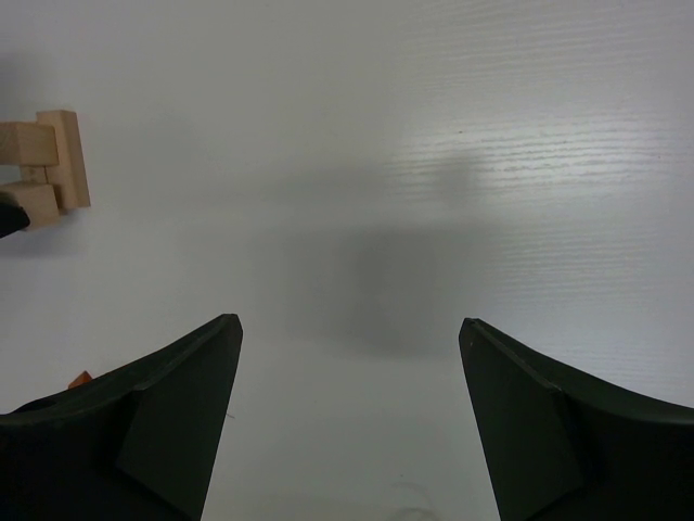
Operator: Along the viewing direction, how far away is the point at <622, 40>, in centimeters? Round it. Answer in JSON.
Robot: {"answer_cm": 24}
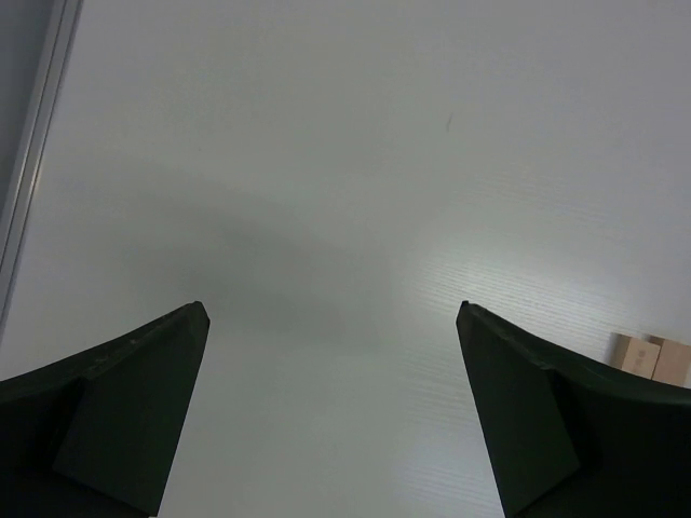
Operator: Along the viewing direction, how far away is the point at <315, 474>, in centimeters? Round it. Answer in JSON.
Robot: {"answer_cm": 36}
